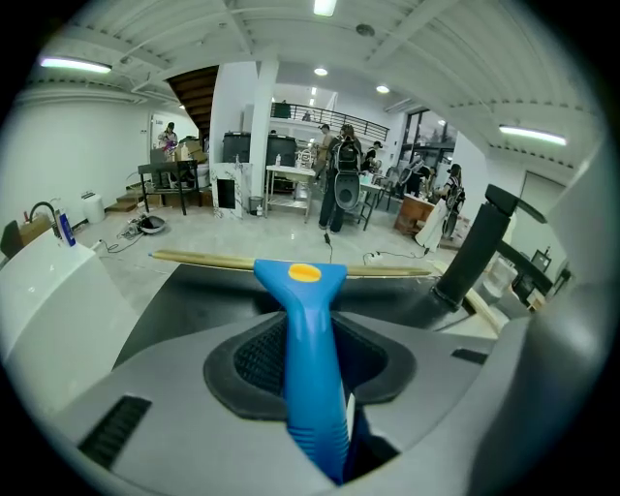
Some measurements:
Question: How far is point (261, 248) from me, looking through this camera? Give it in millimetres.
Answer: Close to 1550 millimetres.

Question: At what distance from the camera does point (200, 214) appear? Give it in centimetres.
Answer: The camera is 200.2 centimetres from point (200, 214).

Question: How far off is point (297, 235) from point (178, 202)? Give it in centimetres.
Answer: Straight line: 242.1 centimetres.

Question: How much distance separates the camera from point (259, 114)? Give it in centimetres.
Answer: About 165.9 centimetres from the camera.

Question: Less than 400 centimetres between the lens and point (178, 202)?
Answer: yes

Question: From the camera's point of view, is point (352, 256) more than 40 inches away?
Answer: yes

